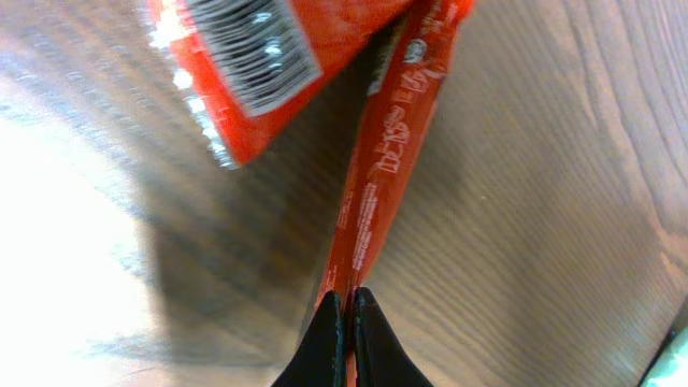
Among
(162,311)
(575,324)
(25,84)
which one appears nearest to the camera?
(25,84)

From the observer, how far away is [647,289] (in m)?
0.26

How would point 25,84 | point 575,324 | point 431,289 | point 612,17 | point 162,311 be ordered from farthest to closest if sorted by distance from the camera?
point 575,324 > point 612,17 > point 431,289 > point 162,311 > point 25,84

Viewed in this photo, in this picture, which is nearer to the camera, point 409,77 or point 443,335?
point 409,77

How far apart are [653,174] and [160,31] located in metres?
0.29

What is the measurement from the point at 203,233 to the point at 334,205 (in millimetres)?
44

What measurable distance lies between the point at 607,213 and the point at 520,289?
0.08 metres

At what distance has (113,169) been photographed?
9.1 cm

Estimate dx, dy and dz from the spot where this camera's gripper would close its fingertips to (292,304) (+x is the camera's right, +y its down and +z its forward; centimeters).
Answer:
(-1.7, 0.5, 2.7)

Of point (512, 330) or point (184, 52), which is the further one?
point (512, 330)

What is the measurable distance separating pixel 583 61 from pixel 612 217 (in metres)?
0.10

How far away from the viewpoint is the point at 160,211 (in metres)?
0.10

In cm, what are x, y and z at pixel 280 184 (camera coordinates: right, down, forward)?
(-2.0, -0.2, 11.3)

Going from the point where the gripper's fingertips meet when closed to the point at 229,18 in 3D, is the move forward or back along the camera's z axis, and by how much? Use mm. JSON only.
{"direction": "back", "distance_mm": 24}

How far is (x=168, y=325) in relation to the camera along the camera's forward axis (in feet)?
0.34

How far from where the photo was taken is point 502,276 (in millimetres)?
174

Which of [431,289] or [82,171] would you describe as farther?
[431,289]

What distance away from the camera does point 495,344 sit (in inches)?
7.09

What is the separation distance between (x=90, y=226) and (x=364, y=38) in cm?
8.7

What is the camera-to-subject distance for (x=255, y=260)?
0.11 m

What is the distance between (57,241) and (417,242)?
118mm

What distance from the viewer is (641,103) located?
8.22 inches

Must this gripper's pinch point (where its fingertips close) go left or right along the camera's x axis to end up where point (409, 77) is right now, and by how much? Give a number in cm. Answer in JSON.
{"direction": "right", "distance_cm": 1.9}

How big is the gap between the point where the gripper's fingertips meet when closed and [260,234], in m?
0.04

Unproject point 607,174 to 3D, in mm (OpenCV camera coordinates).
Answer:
(158, -10, 205)

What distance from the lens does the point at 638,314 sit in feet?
0.83

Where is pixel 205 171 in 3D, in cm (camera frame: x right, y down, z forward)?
(-3.9, -0.6, 10.1)
